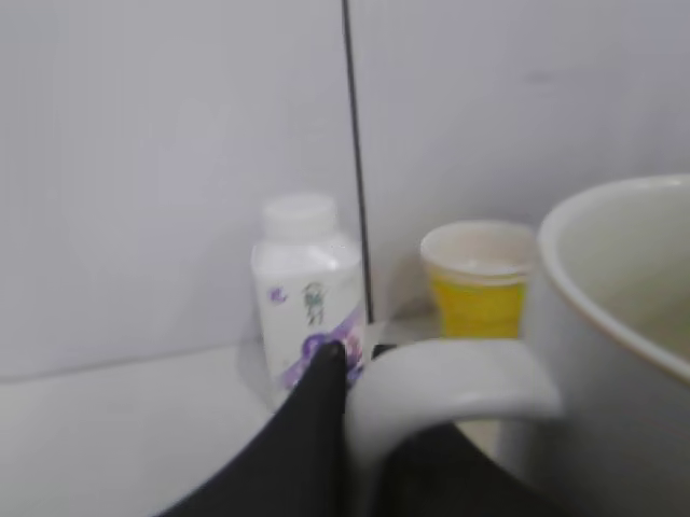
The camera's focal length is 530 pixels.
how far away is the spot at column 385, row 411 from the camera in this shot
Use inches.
3.1 inches
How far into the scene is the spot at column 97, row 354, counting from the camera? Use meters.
0.361 meters
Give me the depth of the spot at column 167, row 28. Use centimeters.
30.3 centimeters
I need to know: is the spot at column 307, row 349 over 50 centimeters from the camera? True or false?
false
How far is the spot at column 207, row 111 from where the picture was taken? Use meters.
0.323 meters
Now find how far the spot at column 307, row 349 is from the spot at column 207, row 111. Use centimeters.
15.6 centimeters
